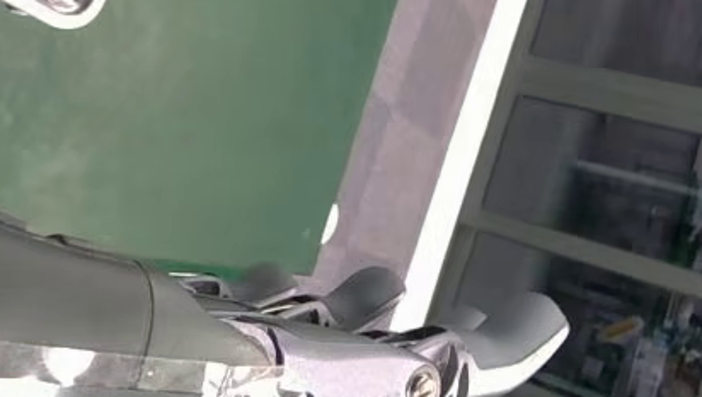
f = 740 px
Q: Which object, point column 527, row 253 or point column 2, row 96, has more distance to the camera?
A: Point column 527, row 253, by depth.
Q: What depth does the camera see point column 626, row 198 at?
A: I'd say 8.3 feet.
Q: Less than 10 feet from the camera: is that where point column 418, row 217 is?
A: Yes.
